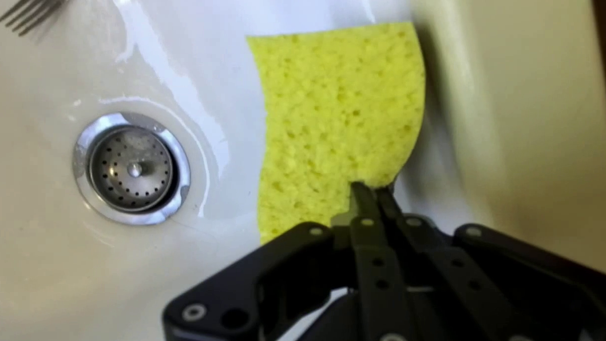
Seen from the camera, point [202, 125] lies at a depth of 331 millimeters.
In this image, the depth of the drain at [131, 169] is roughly 349 millimeters.
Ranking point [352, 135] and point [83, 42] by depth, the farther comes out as point [83, 42].
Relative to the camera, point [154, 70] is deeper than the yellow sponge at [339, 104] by 146 millimeters.
